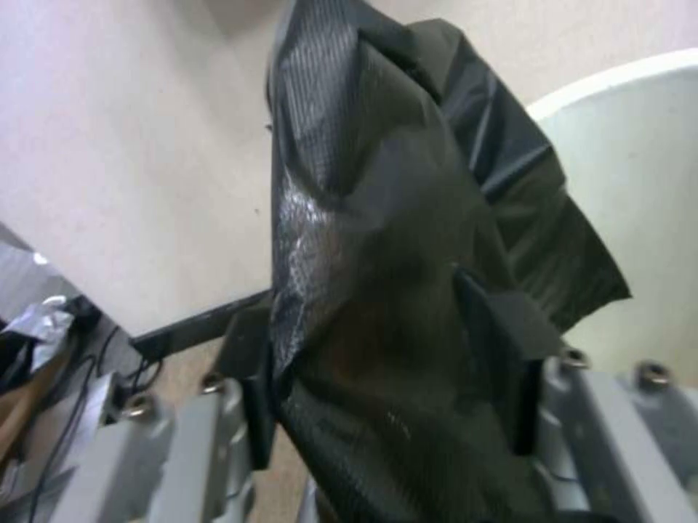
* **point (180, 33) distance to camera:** 35cm
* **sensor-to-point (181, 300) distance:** 60cm
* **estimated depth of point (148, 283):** 57cm
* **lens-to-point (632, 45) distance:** 35cm
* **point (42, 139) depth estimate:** 42cm
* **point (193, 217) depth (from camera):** 49cm
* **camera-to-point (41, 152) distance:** 43cm
